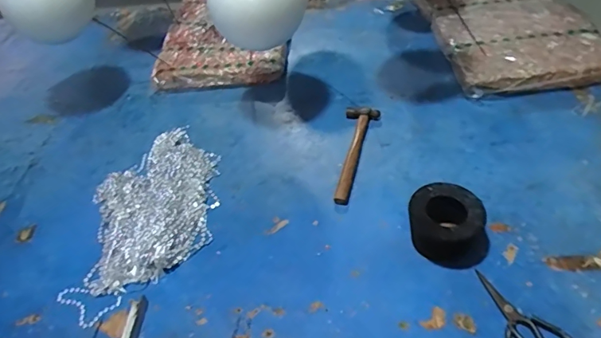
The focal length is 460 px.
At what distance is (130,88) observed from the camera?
4.165 ft

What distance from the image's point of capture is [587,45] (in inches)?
42.98

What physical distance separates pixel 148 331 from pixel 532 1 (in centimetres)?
126.4

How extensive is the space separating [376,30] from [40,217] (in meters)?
1.022

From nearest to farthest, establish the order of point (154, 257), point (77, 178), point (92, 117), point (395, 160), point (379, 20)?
1. point (154, 257)
2. point (395, 160)
3. point (77, 178)
4. point (92, 117)
5. point (379, 20)

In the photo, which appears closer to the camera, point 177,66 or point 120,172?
point 120,172

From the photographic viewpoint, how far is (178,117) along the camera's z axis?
114.1cm

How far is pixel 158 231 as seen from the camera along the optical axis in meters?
0.847

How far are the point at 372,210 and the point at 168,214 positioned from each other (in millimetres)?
394

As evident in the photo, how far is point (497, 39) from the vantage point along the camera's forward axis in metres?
1.149

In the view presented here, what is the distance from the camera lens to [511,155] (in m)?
0.934

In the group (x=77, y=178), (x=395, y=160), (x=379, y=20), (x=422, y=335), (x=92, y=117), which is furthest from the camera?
(x=379, y=20)

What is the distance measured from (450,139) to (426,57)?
1.077 ft

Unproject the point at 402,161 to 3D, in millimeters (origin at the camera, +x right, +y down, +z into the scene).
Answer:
(211, -16, 955)

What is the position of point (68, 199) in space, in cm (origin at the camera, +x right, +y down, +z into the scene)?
(-54.0, 7.1, 103.8)

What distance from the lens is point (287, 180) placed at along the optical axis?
947mm

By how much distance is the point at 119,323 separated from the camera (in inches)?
29.25

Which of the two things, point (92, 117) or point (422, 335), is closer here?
point (422, 335)

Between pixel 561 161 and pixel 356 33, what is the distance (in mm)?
684

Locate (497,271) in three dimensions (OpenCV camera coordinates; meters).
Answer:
(0.315, 0.164, 0.750)

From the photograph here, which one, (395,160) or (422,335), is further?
(395,160)

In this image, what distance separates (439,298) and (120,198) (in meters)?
0.650

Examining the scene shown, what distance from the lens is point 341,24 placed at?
1420 mm
